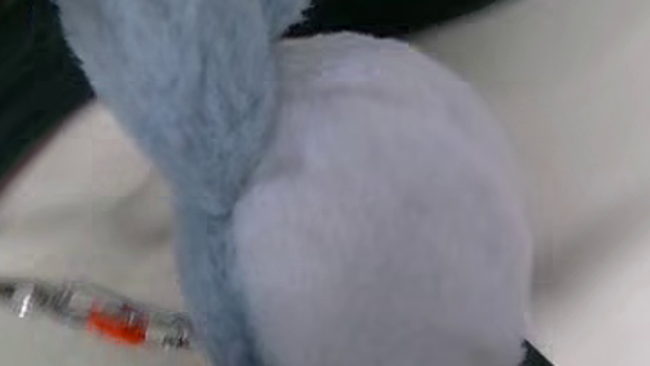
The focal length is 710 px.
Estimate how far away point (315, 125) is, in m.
0.063
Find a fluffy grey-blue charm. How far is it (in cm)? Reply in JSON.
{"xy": [359, 303], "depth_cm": 6.0}
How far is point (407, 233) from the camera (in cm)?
6.3
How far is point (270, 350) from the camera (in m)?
0.061
